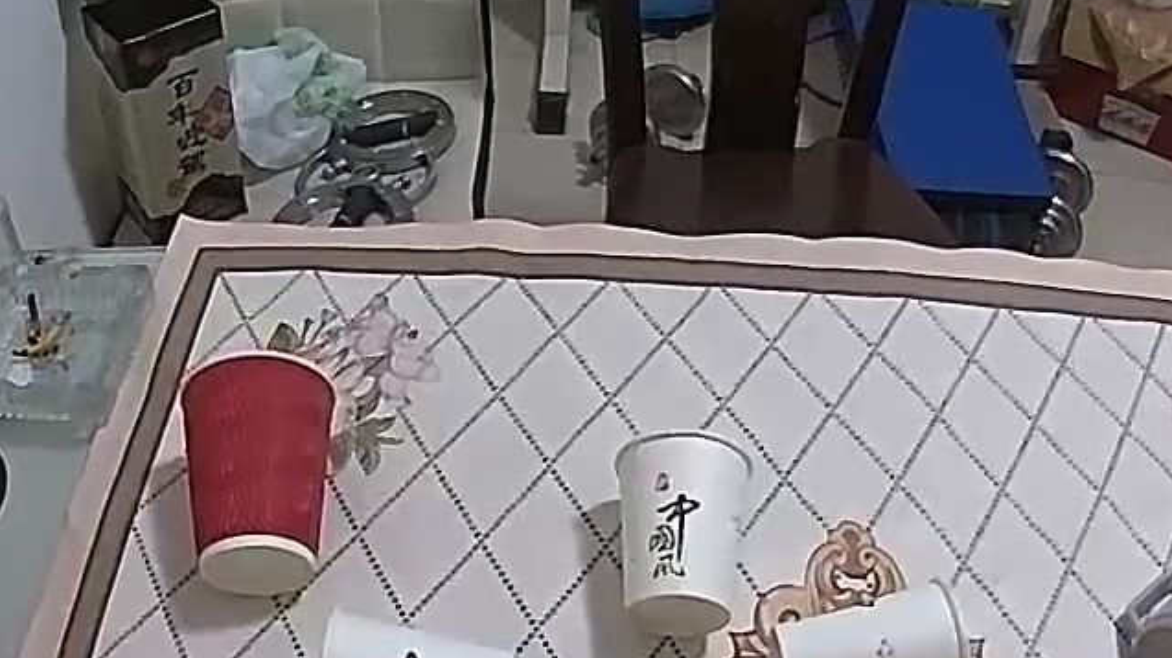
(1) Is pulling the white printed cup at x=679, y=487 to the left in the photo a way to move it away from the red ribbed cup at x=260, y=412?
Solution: no
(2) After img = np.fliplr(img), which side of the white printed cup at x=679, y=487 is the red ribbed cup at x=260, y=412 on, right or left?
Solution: right
